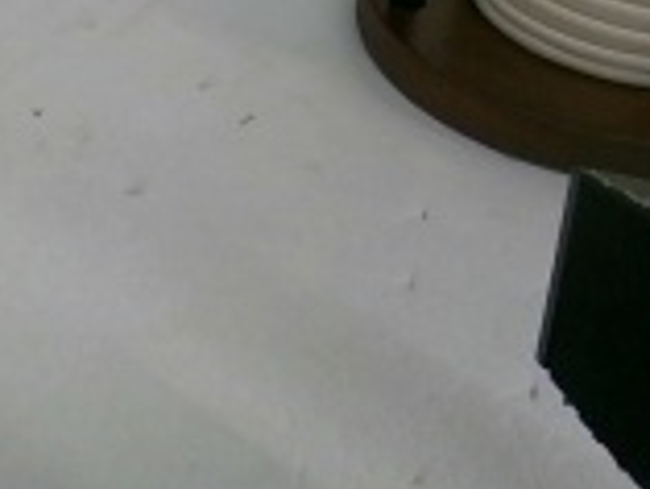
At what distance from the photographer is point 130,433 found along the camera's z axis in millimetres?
135

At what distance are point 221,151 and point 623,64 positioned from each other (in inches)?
3.19

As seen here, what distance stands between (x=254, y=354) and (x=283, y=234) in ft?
0.094

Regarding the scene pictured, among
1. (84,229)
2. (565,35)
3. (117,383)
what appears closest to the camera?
(117,383)

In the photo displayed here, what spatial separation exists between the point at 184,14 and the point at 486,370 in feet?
0.375

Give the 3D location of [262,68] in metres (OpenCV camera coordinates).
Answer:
(-0.015, -0.039, 0.205)

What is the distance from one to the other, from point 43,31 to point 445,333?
4.59 inches

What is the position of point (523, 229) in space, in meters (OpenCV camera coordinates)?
(0.036, -0.003, 0.180)

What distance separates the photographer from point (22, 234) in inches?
6.25

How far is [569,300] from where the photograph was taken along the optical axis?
0.369ft

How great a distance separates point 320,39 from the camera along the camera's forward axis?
0.216 meters

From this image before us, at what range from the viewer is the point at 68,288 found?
0.152 m

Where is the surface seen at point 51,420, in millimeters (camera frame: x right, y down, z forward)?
(-42, 27, 133)

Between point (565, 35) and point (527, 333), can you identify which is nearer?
point (527, 333)

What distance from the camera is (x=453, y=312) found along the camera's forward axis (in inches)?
6.42

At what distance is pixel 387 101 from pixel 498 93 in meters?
0.023

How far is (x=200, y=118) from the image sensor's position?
0.190 m

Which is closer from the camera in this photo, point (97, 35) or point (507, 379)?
point (507, 379)

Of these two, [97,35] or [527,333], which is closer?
[527,333]

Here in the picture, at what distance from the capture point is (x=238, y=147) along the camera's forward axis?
0.185 m

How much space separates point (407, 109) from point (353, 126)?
13mm

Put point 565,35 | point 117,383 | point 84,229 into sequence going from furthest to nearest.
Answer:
point 565,35
point 84,229
point 117,383

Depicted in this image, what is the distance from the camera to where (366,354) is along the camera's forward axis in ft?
0.505
